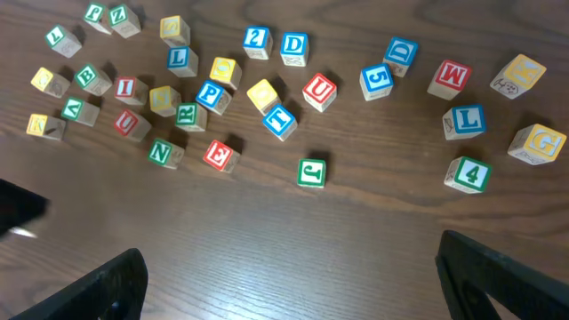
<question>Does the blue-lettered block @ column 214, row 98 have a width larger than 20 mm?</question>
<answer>Yes</answer>
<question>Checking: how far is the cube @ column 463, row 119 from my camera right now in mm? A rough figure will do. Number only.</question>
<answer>308</answer>
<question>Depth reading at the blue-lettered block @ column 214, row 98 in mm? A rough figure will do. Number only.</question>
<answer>368</answer>
